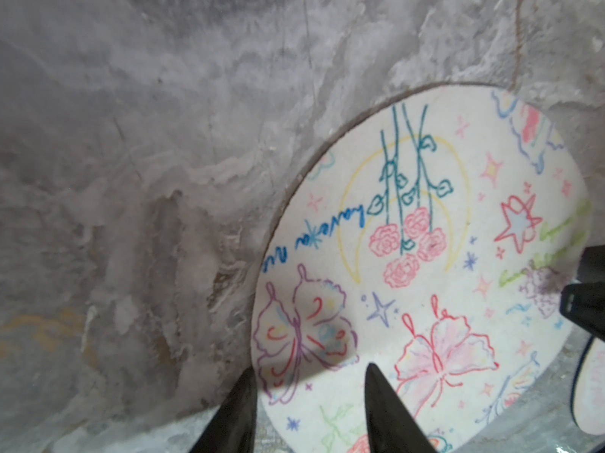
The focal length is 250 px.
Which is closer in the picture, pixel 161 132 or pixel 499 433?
pixel 161 132

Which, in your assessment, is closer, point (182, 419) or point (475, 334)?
point (182, 419)

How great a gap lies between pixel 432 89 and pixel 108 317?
0.121m

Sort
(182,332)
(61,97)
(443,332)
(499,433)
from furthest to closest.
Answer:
(499,433) → (443,332) → (182,332) → (61,97)

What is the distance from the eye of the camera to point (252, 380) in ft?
0.283

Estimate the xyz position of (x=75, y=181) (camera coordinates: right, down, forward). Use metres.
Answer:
(-0.056, -0.011, 0.065)

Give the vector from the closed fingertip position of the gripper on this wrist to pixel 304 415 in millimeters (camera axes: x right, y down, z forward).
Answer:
(-3, 23, 11)

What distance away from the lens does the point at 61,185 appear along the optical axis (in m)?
0.065

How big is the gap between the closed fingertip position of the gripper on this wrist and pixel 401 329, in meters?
0.042

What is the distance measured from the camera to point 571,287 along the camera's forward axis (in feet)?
0.392

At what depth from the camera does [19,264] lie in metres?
0.067

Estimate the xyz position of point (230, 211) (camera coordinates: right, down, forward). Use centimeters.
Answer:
(-2.1, -0.4, 7.7)

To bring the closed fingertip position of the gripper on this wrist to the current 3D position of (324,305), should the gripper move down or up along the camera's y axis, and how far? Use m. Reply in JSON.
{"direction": "up", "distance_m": 0.024}

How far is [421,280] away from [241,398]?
0.254 ft

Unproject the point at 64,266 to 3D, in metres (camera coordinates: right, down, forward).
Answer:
(-0.063, 0.010, 0.069)

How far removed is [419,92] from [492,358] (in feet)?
0.443

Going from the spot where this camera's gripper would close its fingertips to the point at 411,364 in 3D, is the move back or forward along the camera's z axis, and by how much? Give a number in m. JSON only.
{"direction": "forward", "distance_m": 0.021}

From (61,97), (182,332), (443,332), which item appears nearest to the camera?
(61,97)

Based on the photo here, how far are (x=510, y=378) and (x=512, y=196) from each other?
106 mm

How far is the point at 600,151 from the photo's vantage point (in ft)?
0.371

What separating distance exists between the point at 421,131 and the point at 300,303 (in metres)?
0.071

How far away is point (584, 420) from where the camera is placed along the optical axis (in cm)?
18.8

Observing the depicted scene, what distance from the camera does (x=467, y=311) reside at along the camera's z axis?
11.6 cm

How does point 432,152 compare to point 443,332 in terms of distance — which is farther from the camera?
point 443,332

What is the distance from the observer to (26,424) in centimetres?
7.7

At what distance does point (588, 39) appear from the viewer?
95mm

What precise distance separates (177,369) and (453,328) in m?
0.116
